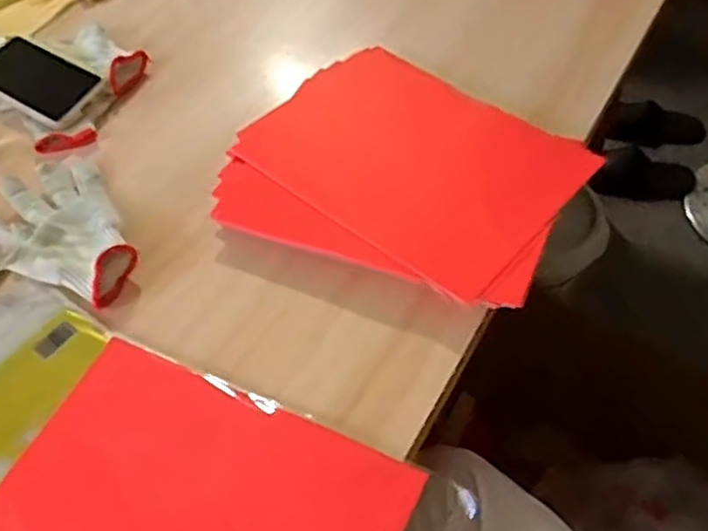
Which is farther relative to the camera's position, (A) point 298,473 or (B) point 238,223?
(B) point 238,223

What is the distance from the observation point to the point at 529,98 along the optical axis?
791 mm

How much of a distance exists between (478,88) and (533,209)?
188mm

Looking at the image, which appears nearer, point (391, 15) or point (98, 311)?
point (98, 311)

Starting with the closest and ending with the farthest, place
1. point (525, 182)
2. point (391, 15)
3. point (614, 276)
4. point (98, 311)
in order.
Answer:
point (98, 311) < point (525, 182) < point (391, 15) < point (614, 276)

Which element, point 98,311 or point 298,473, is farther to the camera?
point 98,311

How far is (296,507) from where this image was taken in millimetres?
543

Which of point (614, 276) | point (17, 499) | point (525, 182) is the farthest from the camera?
point (614, 276)

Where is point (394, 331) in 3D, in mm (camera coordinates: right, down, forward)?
(34, 57, 589)

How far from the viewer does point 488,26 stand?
836 millimetres

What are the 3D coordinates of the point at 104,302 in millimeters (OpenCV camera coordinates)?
(-225, 33, 612)

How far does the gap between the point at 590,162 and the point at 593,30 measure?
8.88 inches

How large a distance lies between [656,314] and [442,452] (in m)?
1.063

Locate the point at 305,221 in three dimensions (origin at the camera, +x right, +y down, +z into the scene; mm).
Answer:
(-45, -40, 635)

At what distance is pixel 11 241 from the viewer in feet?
2.131

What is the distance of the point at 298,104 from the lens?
0.751 metres

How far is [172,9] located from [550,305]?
26.41 inches

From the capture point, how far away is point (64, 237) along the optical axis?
0.655 m

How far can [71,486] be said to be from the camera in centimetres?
52.9

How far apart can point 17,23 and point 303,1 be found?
376mm

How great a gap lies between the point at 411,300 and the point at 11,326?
354mm

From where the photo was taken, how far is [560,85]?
30.90 inches

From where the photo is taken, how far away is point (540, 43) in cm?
81.1
